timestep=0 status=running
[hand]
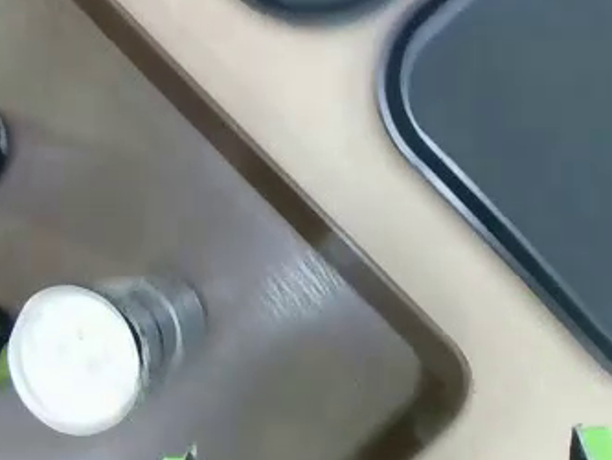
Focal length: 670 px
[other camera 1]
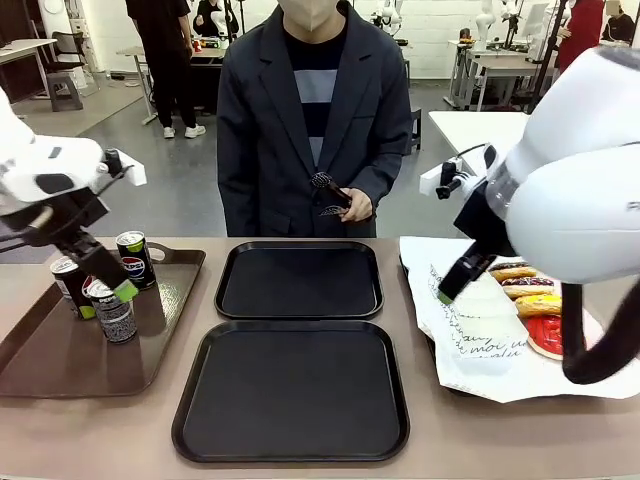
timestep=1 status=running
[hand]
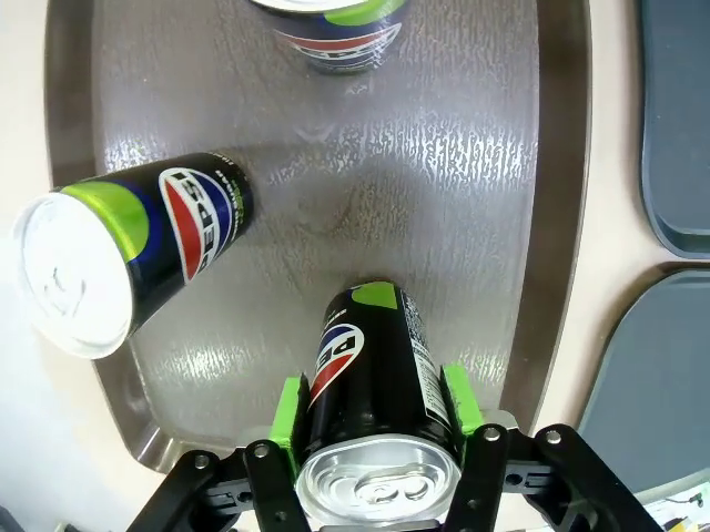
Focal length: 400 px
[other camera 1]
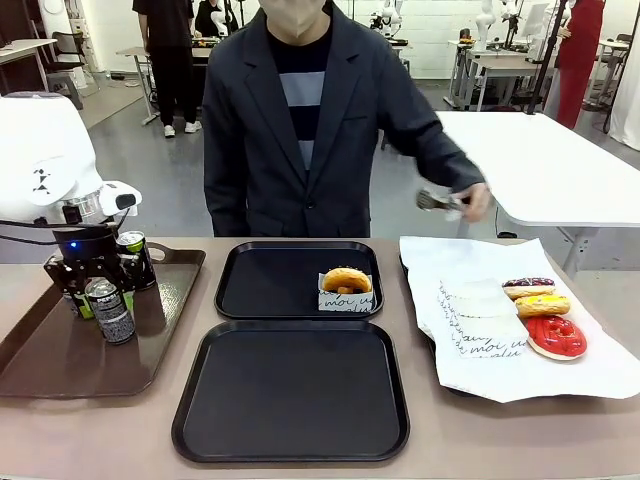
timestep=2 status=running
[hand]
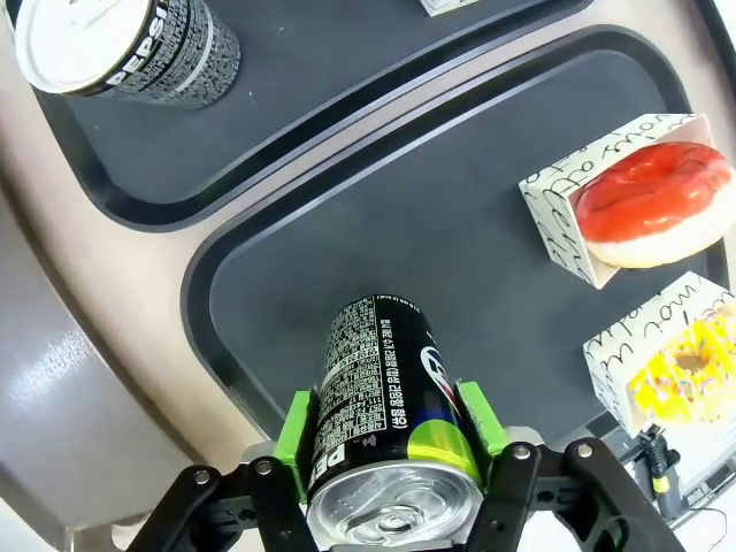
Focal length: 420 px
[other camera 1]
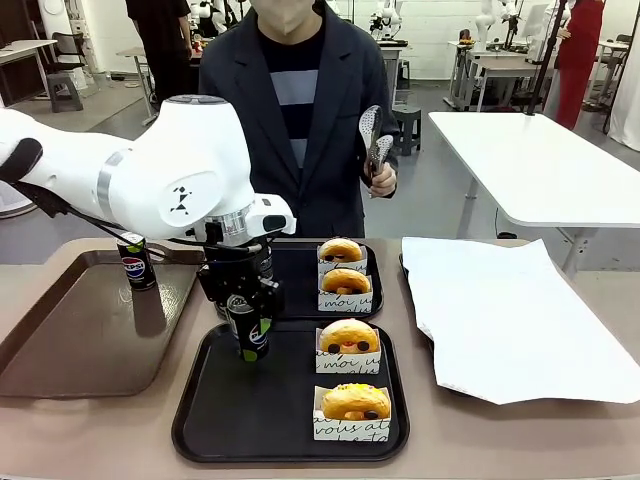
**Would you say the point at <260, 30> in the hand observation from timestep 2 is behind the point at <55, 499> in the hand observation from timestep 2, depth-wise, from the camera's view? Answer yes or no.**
No

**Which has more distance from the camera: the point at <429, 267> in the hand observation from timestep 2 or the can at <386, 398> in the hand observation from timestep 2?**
The point at <429, 267> in the hand observation from timestep 2

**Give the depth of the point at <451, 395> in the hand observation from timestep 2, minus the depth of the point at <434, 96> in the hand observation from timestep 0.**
-8.0 in

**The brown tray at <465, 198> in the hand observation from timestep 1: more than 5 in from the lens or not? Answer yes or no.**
Yes

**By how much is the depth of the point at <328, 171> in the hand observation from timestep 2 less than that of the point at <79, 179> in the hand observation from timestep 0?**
5.5 in

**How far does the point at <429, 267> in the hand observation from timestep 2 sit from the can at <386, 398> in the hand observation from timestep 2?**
4.9 in

